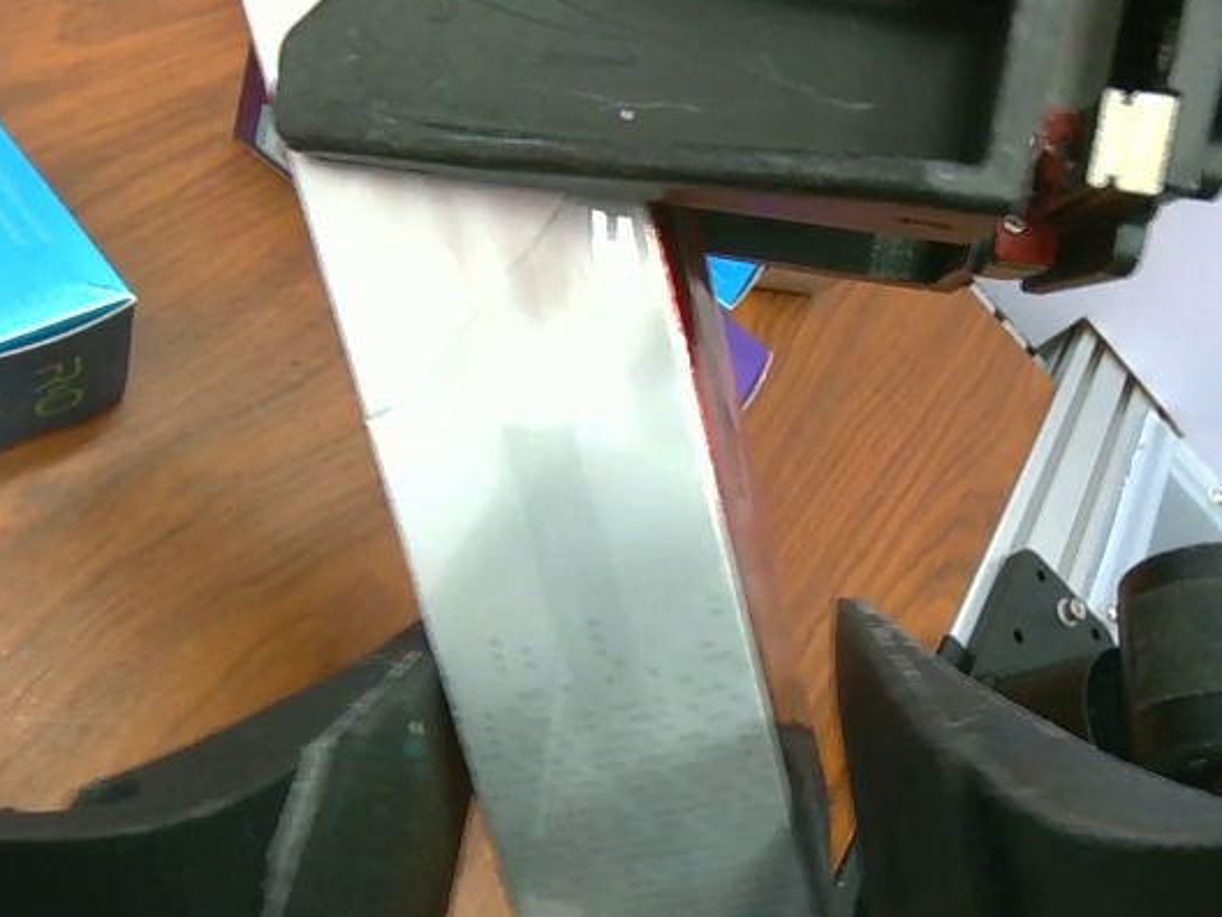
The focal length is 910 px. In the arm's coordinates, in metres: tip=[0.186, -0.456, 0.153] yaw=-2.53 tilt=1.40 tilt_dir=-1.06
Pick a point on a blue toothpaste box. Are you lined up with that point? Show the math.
Blue toothpaste box: at (42, 302)
Where the gripper would land, going straight down: (426, 774)
Gap right in the picture ≈ -0.114 m
Gap up in the picture ≈ 0.080 m
Picture right, in the arm's axes = (cos(yaw), sin(yaw)) = (cos(-2.53), sin(-2.53)) = (-0.819, -0.574)
Picture up, in the arm's axes = (-sin(yaw), cos(yaw)) = (0.574, -0.819)
Move = gap right × picture right + gap up × picture up = -0.114 × (-0.819, -0.574) + 0.080 × (0.574, -0.819) = (0.139, 0.000) m
Goal = tip + move = (0.186, -0.456) + (0.139, 0.000) = (0.325, -0.456) m
Distance to move = √(0.139² + 0.000²) = 0.139 m
Lined up (within 0.02 m)? 0.139 ≥ 0.02, so no
